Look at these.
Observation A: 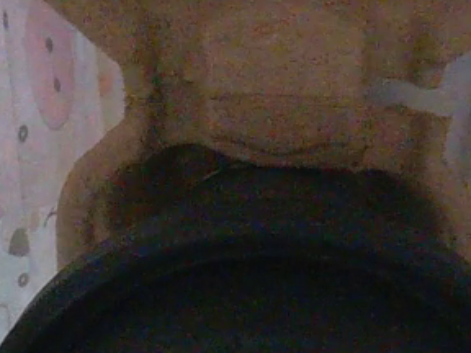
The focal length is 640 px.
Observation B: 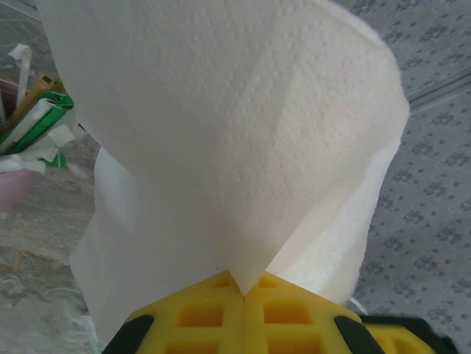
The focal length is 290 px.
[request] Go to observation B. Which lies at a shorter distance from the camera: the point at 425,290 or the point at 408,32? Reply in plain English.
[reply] The point at 408,32 is in front.
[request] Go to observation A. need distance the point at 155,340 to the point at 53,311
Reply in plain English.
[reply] Close to 1.8 centimeters.
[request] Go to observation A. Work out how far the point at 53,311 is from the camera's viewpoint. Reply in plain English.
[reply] The depth is 8.6 centimeters.
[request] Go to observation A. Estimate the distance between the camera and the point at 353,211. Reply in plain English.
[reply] 8.6 centimeters, roughly.
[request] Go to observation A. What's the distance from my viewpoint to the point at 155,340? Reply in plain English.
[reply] Around 7.6 centimeters.
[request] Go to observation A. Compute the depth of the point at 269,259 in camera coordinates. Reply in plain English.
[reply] It's roughly 8.5 centimeters from the lens.
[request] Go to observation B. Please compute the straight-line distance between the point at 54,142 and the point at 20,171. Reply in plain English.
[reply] Roughly 6.8 centimeters.
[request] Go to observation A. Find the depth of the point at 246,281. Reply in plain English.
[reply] I'd estimate 8.2 centimeters.
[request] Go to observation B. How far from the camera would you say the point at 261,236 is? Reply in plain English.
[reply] That's 7.9 centimeters.
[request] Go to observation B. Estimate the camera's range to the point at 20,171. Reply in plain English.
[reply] Roughly 28.7 centimeters.
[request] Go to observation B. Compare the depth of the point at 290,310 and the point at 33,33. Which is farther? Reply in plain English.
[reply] The point at 33,33 is farther.
